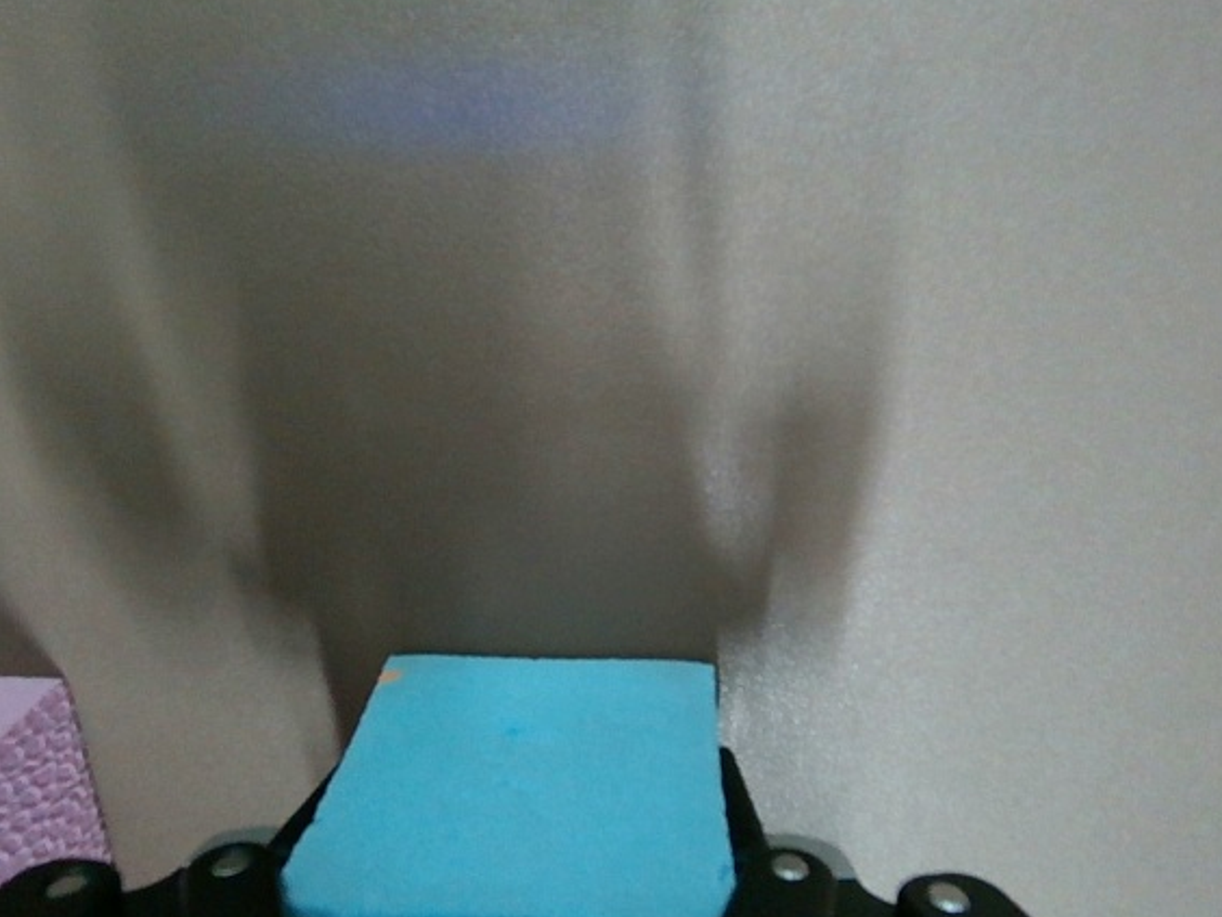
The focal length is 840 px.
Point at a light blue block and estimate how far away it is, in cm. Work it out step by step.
Position in the image: (512, 844)
Edges: (308, 830), (724, 830)
Apparent span = 724 - 308 = 416 px
Real span ~ 6.0 cm
Depth = focal length * real span / apparent span = 840 * 6.0 / 416 = 12.1 cm
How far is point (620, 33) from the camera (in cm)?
11.8
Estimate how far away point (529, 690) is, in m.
0.148
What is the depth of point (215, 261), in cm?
13.3
